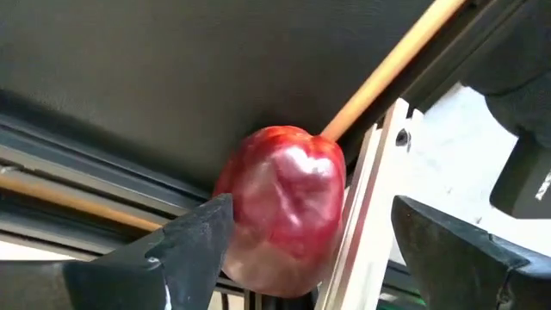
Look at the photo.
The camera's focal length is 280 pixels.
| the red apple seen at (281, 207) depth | 12.8 cm |
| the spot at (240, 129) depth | 18.7 cm |
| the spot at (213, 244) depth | 8.9 cm |
